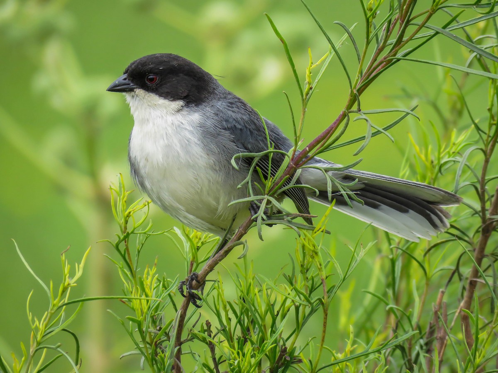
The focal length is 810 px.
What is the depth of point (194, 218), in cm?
29.0
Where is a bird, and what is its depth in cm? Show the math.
Pixel: (234, 127)
Edges: (109, 90), (443, 229)
Apparent size = √((443 − 109)² + (229 − 90)²) = 362 px
Physical size ≈ 12.7 cm
Distance = focal length × physical size ÷ apparent size = 810 × 12.7 ÷ 362 = 28.4 cm
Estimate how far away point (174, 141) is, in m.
0.279
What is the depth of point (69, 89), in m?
0.348
